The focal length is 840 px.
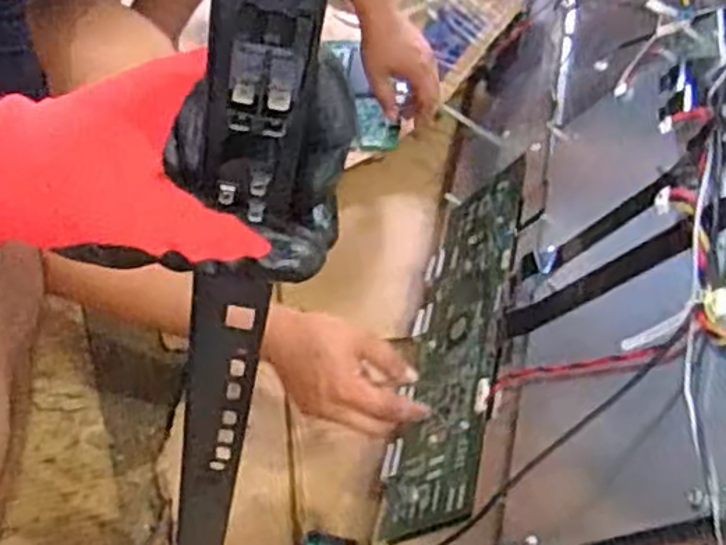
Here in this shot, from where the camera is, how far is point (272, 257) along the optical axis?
11.61 inches

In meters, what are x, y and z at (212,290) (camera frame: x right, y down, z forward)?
(-0.062, 0.007, 0.340)

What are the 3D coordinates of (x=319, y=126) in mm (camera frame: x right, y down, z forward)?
(-16, -54, 307)

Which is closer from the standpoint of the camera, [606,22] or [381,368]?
[381,368]

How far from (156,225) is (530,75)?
34.07 inches

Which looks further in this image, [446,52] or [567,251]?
[446,52]

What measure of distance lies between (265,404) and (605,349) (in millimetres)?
391

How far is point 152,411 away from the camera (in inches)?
33.83

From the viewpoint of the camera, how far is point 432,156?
1.070m

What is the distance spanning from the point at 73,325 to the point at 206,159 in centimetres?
66.3

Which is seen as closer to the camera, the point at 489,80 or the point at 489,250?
the point at 489,250

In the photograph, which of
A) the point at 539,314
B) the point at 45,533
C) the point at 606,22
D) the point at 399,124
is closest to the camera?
the point at 539,314

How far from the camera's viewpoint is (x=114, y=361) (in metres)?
0.886

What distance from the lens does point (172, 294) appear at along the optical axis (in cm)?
63.8

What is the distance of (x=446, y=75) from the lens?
41.75 inches

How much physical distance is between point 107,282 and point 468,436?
31.5cm

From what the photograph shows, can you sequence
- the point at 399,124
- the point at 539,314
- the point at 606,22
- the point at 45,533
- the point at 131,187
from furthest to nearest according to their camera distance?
the point at 399,124
the point at 606,22
the point at 45,533
the point at 539,314
the point at 131,187

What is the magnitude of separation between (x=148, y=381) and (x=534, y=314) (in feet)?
1.363

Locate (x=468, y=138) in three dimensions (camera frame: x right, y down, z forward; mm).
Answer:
(131, -167, 1067)

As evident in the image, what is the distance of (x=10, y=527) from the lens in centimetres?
77.0

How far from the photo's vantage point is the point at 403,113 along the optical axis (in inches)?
40.89

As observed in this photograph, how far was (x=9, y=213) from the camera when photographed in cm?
30.6

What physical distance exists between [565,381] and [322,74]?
0.416 meters
